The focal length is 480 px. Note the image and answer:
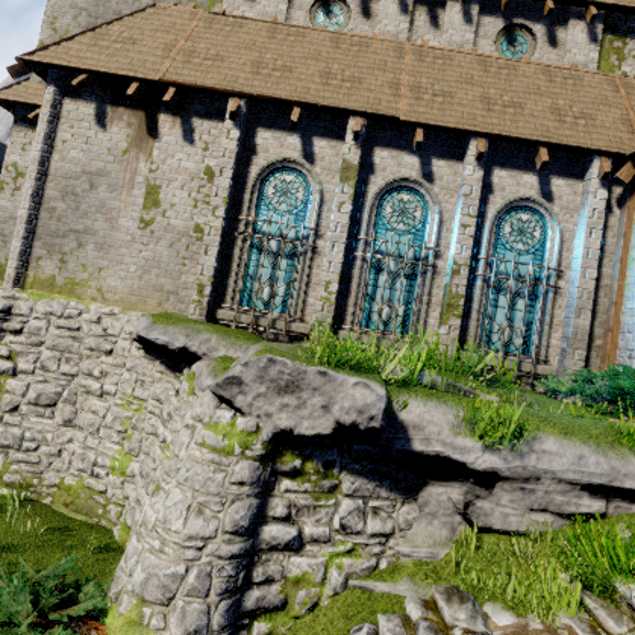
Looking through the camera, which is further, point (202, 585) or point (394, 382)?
point (394, 382)

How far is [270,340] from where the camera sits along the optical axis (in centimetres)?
1202

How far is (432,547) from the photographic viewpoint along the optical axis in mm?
7232

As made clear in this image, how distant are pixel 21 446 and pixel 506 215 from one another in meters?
12.6

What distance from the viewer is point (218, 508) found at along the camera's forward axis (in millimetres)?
6361

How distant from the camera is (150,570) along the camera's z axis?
6173 millimetres

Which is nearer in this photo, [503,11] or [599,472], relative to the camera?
[599,472]

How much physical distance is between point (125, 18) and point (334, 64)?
19.8 feet

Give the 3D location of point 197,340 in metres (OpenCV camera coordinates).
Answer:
(-2.35, 0.43, 9.58)

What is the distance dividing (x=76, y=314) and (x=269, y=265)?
4744 mm

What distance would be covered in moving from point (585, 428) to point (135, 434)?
8.53m

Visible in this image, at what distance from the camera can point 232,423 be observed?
6675 mm

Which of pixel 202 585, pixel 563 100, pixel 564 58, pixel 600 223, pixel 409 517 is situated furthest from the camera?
pixel 564 58

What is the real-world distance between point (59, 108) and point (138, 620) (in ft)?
38.6

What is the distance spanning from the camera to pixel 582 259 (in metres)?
11.4

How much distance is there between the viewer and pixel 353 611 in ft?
21.9

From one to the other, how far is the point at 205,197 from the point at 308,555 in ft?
28.3

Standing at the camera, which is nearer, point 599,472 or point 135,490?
point 599,472

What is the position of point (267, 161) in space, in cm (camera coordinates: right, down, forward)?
(-125, -393, 1196)

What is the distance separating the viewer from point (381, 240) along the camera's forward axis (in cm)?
1174

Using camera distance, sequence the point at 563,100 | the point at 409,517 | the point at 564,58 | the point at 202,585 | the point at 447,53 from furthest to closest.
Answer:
1. the point at 564,58
2. the point at 447,53
3. the point at 563,100
4. the point at 409,517
5. the point at 202,585

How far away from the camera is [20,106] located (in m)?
15.3

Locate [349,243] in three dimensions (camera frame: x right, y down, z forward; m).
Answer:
(0.80, -1.87, 11.99)
